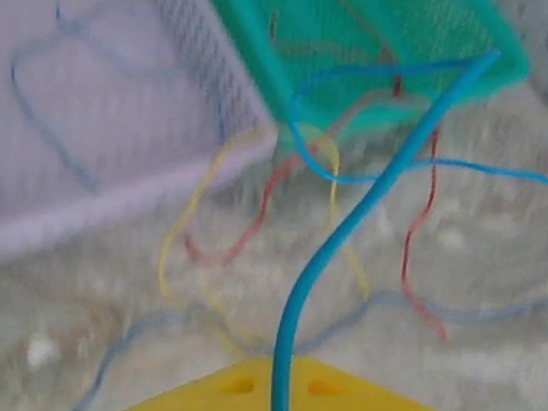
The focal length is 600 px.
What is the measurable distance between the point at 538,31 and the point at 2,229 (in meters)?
0.659

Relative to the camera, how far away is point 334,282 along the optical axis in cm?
50.4

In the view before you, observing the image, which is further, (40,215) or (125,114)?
(125,114)

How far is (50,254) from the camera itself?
1.432 ft

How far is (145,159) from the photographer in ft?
1.609

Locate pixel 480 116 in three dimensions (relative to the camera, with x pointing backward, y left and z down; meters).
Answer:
(-0.643, -0.224, -0.097)

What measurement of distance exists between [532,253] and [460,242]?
0.267ft

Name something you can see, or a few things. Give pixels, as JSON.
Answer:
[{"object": "blue wire", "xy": [343, 235]}]

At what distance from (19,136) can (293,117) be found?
0.706 ft

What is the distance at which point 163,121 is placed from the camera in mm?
510

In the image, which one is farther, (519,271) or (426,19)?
(426,19)

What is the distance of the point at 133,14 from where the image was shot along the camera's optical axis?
21.40 inches

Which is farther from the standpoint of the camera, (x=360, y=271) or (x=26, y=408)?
(x=360, y=271)

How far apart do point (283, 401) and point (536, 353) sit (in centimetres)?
53.0

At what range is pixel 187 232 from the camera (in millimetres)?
479

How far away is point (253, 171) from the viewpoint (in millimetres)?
522

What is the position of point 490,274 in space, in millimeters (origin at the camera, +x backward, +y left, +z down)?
(-559, -201, 64)

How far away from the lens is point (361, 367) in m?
0.480
